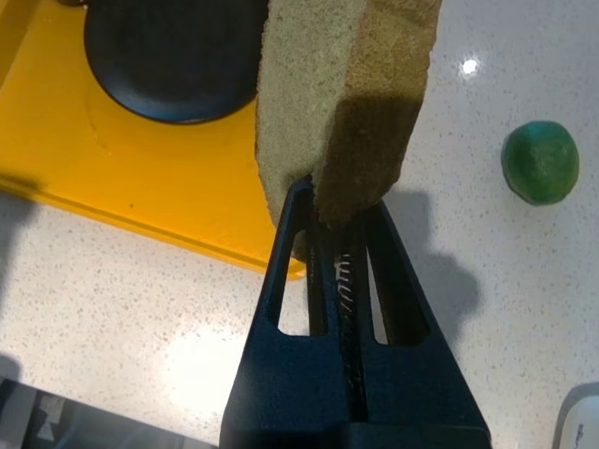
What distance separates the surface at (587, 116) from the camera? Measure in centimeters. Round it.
Approximately 50 centimeters
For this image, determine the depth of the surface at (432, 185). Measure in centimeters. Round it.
Approximately 49 centimeters
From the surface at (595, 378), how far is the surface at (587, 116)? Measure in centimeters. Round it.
Approximately 26 centimeters
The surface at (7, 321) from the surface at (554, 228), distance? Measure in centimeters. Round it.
Approximately 53 centimeters
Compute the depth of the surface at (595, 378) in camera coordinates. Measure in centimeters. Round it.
Approximately 46 centimeters
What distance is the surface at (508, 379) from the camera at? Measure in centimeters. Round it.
Approximately 45 centimeters
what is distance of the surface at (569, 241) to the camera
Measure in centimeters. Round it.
Approximately 48 centimeters
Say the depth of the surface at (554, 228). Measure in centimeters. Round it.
Approximately 48 centimeters
